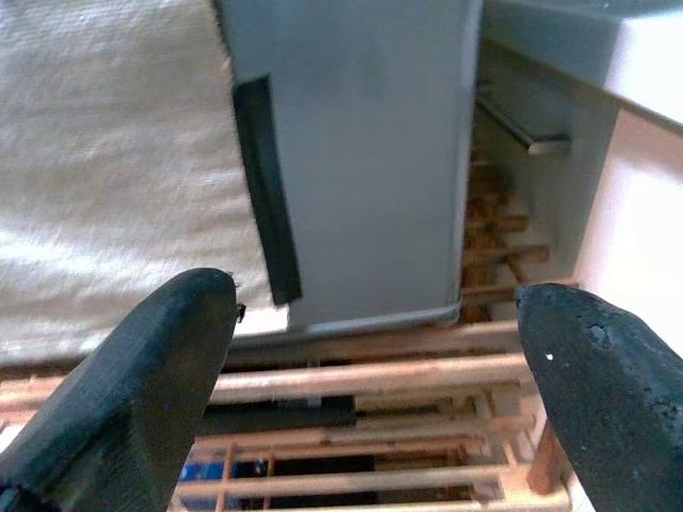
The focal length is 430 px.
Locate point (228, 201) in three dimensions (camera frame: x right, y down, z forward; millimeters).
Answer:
(-55, -24, 210)

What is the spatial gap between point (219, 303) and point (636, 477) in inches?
3.02

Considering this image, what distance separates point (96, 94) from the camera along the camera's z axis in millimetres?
179

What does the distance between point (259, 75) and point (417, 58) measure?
67 millimetres

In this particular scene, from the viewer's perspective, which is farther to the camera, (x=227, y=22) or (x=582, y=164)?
(x=582, y=164)

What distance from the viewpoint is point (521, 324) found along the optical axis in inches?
3.81

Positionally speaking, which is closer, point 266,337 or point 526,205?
point 266,337

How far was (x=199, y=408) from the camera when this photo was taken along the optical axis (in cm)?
7.9

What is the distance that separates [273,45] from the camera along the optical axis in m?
0.176

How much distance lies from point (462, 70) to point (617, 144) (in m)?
0.120

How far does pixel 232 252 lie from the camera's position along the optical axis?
0.226m

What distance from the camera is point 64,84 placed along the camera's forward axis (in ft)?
0.579

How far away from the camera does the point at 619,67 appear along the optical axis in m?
0.230

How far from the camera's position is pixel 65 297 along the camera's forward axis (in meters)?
0.240

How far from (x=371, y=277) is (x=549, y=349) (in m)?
0.163

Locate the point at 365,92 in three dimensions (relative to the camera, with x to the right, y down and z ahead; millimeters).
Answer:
(10, -69, 190)

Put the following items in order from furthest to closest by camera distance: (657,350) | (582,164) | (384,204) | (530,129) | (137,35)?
(530,129) > (582,164) > (384,204) > (137,35) > (657,350)

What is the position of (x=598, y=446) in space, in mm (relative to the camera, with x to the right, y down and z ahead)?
(42, 32, 71)

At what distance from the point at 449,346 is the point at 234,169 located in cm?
17.4

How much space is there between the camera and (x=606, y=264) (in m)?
0.279

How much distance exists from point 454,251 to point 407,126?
79mm

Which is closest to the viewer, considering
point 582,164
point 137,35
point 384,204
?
point 137,35

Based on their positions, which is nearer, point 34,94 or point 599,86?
point 34,94
